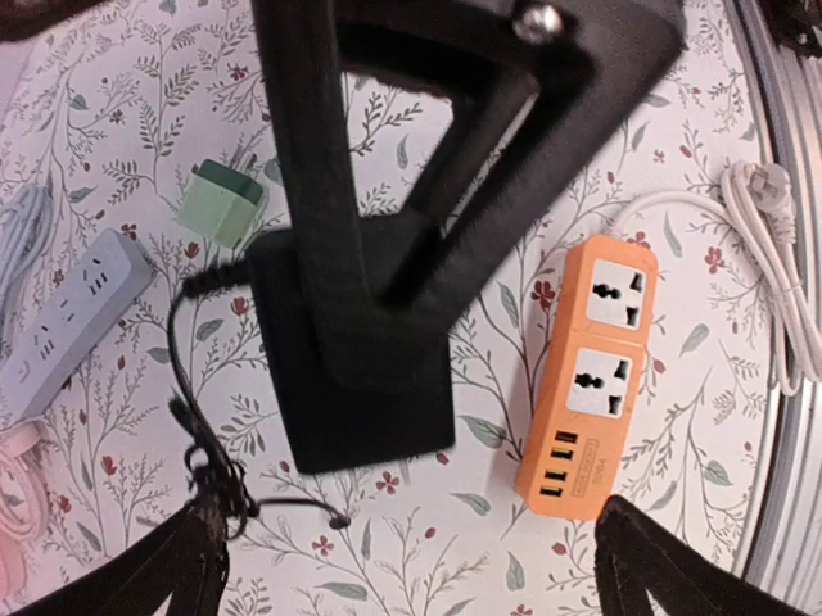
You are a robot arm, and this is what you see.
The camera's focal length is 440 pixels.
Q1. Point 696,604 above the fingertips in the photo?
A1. No.

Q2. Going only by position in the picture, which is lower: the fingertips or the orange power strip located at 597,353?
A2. The fingertips.

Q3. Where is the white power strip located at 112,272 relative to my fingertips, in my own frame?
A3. Left 0.192 m / up 0.003 m / forward 0.162 m.

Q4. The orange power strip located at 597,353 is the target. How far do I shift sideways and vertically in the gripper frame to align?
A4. Right 0.101 m / down 0.030 m.

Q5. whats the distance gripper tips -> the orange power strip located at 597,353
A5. Roughly 0.164 m.

